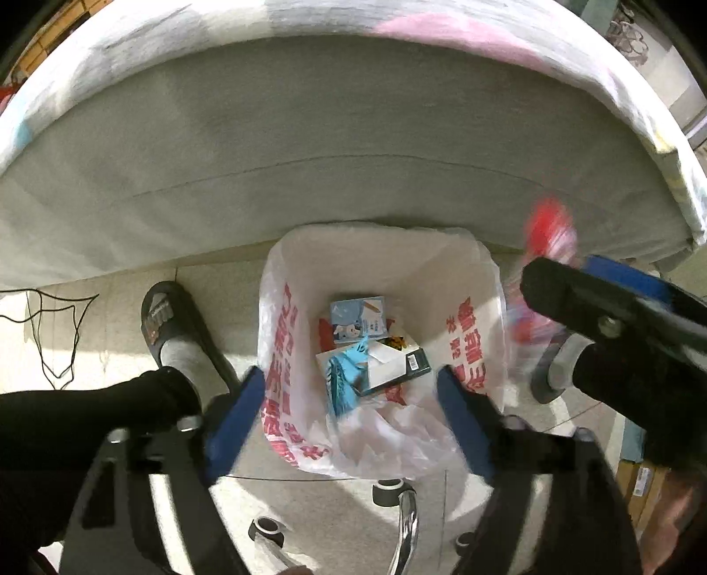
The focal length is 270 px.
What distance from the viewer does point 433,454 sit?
204 mm

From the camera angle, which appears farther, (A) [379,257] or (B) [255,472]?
(B) [255,472]

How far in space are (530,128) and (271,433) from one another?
27.0 centimetres

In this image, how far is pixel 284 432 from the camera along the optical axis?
8.64 inches

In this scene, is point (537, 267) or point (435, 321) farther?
point (435, 321)

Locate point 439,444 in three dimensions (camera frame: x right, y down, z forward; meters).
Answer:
(0.081, 0.134, 0.212)

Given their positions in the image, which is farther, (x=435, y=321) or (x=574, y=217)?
(x=435, y=321)

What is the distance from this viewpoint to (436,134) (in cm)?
10.4

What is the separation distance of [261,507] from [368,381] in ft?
1.09

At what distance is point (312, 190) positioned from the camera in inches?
6.54

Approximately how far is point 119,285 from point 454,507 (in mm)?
834

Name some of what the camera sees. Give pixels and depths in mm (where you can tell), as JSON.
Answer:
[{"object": "dark-edged box", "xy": [397, 362], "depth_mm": 384}, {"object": "black cable", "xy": [53, 335]}, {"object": "bed", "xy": [309, 132], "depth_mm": 104}, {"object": "pale tiled floor", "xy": [89, 319]}, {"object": "blue wrapper", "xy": [347, 380], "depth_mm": 372}, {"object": "pale blue carton", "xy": [358, 319], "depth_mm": 406}]

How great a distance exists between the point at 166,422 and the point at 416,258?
0.34m

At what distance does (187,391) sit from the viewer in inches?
10.85

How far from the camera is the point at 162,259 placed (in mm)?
237

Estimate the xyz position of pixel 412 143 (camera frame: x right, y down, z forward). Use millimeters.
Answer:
(30, -75, 115)

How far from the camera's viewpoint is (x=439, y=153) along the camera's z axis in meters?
0.12

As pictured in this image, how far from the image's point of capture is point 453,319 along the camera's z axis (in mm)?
324
